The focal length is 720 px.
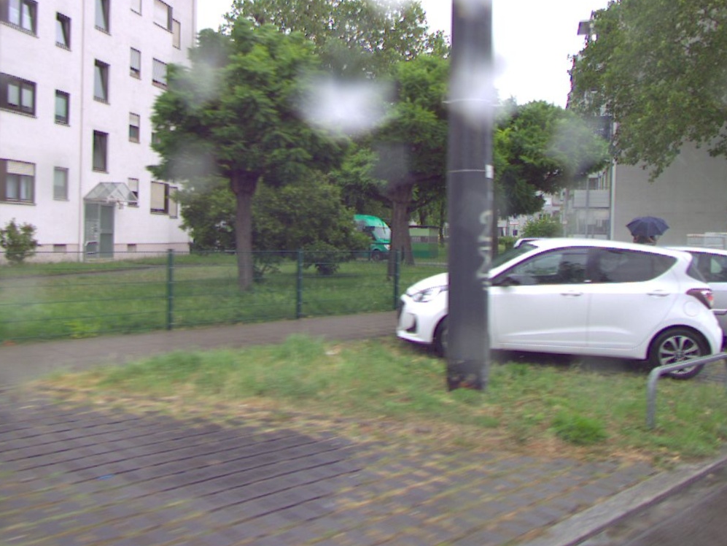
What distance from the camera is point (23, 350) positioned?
301 inches

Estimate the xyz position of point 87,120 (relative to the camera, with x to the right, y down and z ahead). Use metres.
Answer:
(-10.75, -5.70, 26.81)

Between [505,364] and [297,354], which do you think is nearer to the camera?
[297,354]

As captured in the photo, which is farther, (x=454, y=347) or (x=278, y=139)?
(x=278, y=139)

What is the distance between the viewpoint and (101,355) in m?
7.60

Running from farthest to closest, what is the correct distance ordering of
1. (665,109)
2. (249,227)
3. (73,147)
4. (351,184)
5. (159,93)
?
(665,109)
(351,184)
(73,147)
(249,227)
(159,93)

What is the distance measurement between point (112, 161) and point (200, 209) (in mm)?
14222

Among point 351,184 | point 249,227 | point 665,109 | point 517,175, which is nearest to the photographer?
point 249,227

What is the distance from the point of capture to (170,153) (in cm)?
1261

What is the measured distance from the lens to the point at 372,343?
9177 mm

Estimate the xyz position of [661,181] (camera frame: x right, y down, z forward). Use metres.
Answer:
(16.27, -4.93, 43.00)

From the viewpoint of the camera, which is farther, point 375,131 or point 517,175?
point 517,175

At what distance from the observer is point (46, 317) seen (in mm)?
9185

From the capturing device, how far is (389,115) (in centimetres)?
1441

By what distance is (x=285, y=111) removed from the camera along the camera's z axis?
477 inches

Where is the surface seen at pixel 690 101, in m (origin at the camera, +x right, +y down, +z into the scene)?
(12.62, -6.48, 30.45)

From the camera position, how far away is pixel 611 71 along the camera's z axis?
34.0 meters

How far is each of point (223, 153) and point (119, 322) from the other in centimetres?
337

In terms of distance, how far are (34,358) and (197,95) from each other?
564 cm

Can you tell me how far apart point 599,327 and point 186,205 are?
11.0 m

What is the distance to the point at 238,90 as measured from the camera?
11.2 m

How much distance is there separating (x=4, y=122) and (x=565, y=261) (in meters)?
20.1

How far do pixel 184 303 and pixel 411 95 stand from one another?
6142mm
